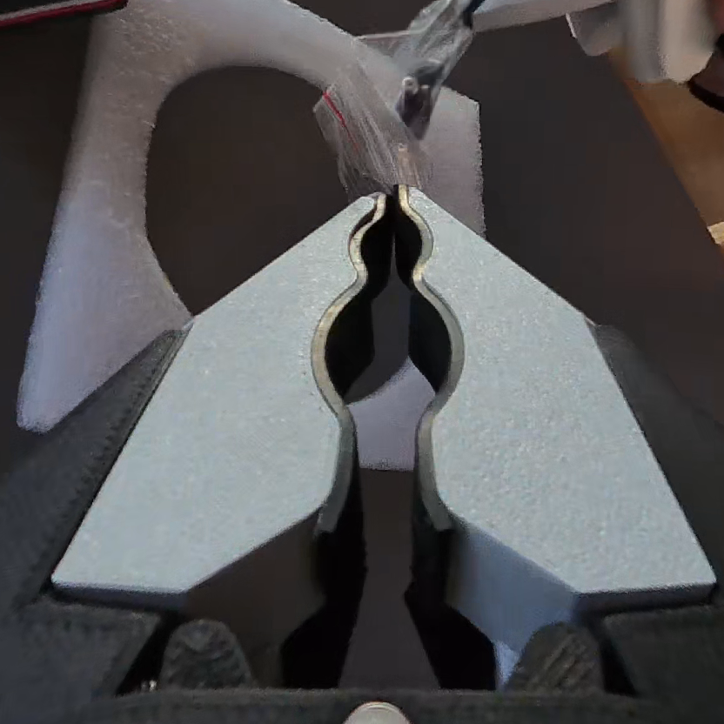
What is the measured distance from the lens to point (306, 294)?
4.04 inches

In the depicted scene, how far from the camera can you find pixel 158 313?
0.462 ft

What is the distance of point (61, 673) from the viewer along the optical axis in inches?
2.54

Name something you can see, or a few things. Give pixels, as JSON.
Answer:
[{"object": "small clear plastic bag", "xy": [372, 126]}]

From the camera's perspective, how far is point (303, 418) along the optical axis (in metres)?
0.085

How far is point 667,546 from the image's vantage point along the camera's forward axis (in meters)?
0.070
